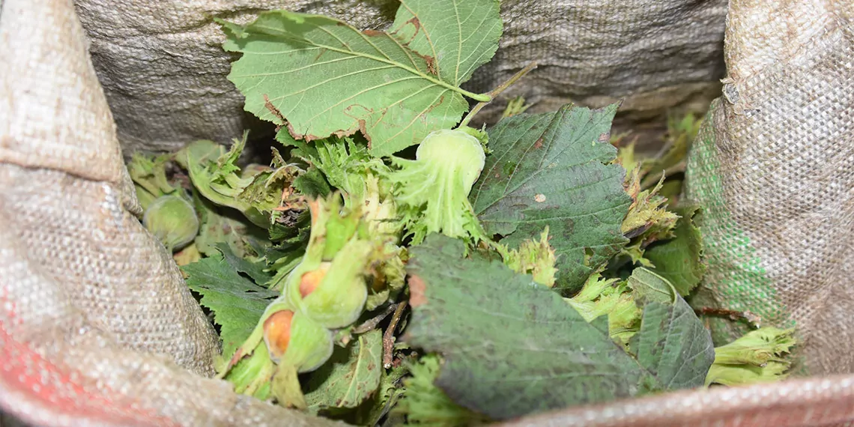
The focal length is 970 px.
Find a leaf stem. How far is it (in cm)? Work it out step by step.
Position in the image: (495, 93)
Edges: (458, 126), (535, 62)
Size in pixels = sqrt((535 - 458)^2 + (126 - 62)^2) = 100 px
Physical size ≈ 3.8 cm
Depth = focal length * physical size / size in pixels = 970 * 3.8 / 100 = 36.9 cm
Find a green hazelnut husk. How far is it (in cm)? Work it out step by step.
Position in the image: (171, 221)
Edges: (152, 202), (192, 240)
Size in pixels = sqrt((192 - 152)^2 + (240 - 202)^2) = 55 px
Physical size ≈ 2.2 cm
Depth = focal length * physical size / size in pixels = 970 * 2.2 / 55 = 38.8 cm
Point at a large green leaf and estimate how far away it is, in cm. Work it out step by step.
Position in the image: (538, 340)
Edges: (413, 306), (702, 376)
Size in pixels = sqrt((702 - 413)^2 + (376 - 306)^2) = 297 px
Physical size ≈ 9.9 cm
Depth = focal length * physical size / size in pixels = 970 * 9.9 / 297 = 32.3 cm
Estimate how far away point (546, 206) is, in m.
0.362
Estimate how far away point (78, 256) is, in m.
0.316
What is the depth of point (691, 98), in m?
0.469
